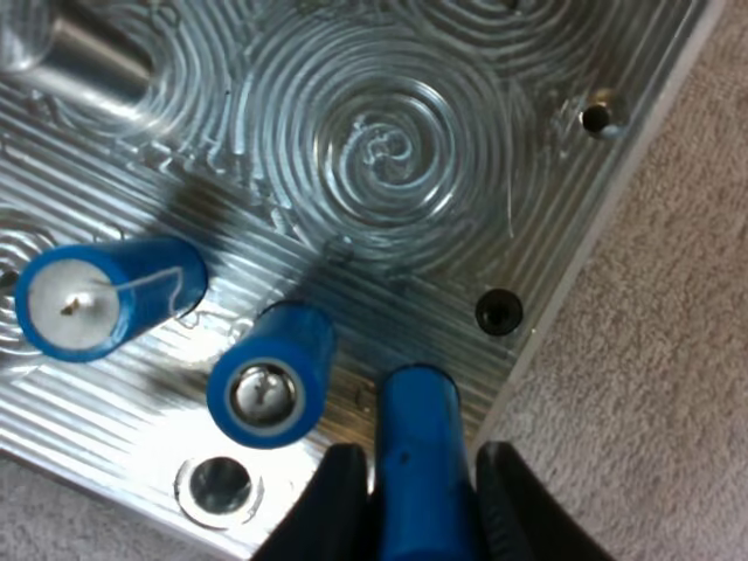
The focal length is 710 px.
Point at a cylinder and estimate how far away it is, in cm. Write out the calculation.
Location: (87, 298)
Endpoints: (107, 243), (116, 347)
Size in the image = √((116 − 107)² + (347 − 243)²) = 104 px
True size ≈ 1.7 cm
Distance from the camera = focal length × true size ÷ size in the image = 710 × 1.7 ÷ 104 = 11.6 cm
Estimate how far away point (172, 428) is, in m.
0.16
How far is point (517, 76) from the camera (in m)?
0.15
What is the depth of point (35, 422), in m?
0.16
